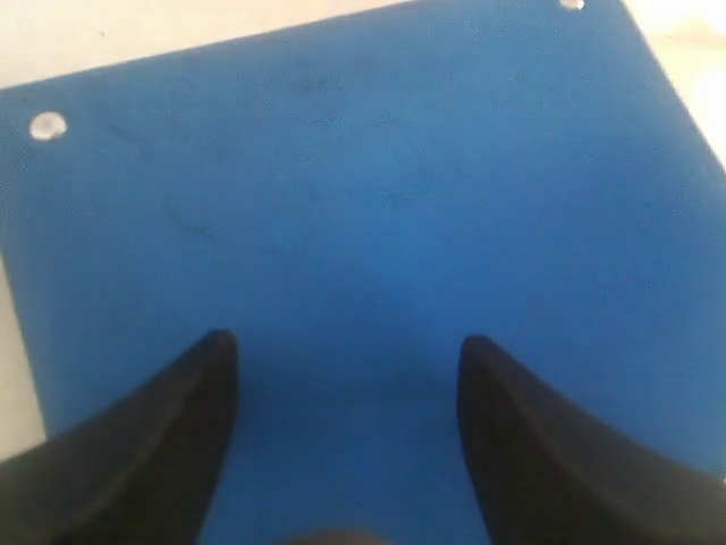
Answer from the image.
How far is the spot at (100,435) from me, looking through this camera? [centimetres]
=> 7.4 centimetres.
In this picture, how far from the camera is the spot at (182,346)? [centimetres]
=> 14.2 centimetres.
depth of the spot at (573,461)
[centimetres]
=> 7.1 centimetres.
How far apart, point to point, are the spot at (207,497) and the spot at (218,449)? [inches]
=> 0.3 inches.
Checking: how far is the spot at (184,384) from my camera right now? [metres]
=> 0.090 metres.
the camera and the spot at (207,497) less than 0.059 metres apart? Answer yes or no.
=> No.
